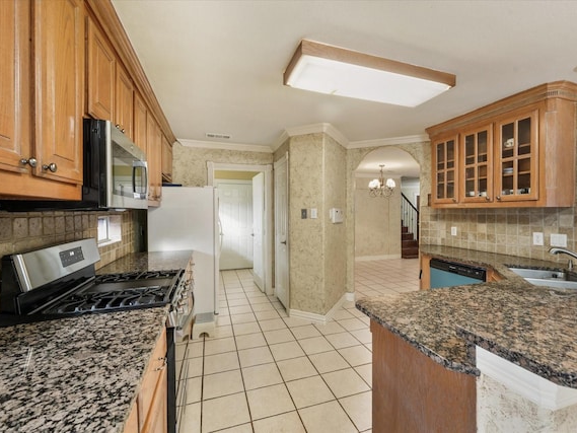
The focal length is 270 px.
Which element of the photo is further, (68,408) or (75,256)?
(75,256)

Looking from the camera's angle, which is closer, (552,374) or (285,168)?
(552,374)

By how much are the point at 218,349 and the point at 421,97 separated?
9.28ft

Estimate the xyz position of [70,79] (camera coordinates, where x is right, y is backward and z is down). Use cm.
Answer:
(-82, -107, -52)

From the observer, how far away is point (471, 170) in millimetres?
2656

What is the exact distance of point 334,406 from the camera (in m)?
1.85

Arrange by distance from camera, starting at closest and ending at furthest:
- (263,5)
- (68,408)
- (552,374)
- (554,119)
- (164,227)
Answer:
(552,374)
(68,408)
(263,5)
(554,119)
(164,227)

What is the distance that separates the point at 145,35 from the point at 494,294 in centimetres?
218

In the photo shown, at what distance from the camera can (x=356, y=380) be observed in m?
2.11

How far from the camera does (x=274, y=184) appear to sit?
158 inches

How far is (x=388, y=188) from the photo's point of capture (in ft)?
22.9

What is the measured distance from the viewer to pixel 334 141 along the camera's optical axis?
3357 millimetres

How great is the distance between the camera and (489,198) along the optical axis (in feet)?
8.00

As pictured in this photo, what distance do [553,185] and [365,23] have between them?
1.93 meters

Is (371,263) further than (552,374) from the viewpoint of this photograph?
Yes

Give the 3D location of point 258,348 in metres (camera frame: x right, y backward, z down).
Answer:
(-0.29, -2.65, 1.27)

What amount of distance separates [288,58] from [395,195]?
6.27 metres

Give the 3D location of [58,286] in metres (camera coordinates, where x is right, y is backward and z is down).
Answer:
(-1.15, -1.43, 0.35)

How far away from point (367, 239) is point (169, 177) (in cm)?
516

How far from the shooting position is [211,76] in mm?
1999

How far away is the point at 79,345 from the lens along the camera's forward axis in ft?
3.08

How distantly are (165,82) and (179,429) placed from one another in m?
2.36

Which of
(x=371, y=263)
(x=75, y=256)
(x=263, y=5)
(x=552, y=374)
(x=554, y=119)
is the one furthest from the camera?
(x=371, y=263)
